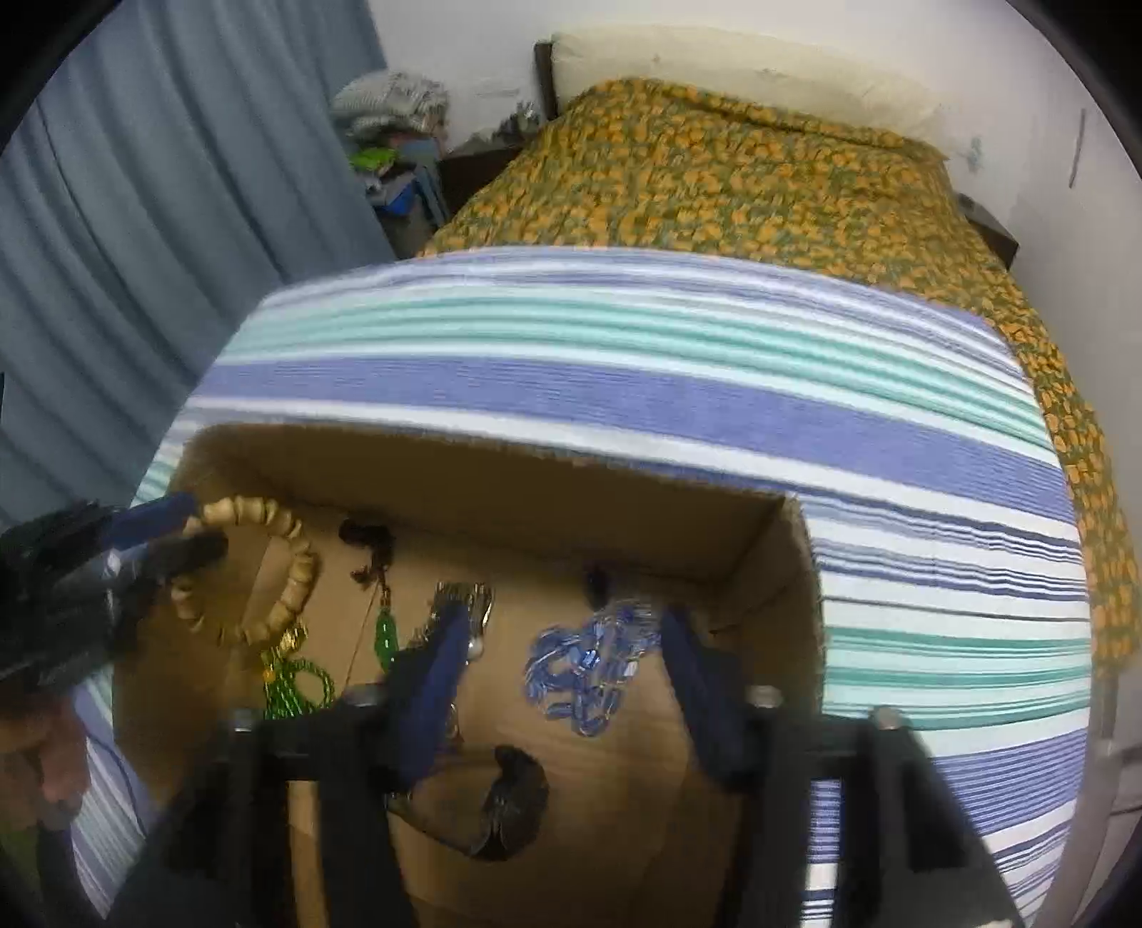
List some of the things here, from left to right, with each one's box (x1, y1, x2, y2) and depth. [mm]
1. cardboard box: [115, 425, 823, 928]; 143 mm
2. green pendant: [263, 655, 335, 719]; 189 mm
3. green pendant: [374, 605, 399, 673]; 203 mm
4. wooden nightstand: [438, 139, 525, 215]; 1565 mm
5. blue bead necklace: [524, 600, 660, 737]; 181 mm

